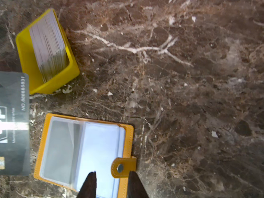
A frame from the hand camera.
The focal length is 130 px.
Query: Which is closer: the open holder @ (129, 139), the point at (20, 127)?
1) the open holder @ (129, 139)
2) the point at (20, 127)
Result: 2
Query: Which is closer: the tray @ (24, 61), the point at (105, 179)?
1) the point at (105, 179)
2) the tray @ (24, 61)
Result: 1
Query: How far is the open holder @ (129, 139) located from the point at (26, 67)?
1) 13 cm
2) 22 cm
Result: 2
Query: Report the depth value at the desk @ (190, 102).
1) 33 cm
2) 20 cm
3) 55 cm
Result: 2
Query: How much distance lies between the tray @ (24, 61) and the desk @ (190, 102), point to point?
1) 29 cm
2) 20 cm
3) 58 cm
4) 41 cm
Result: 1
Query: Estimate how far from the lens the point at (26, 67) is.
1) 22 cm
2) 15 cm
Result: 1
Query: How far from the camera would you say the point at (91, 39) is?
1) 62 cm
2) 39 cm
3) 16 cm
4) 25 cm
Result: 4
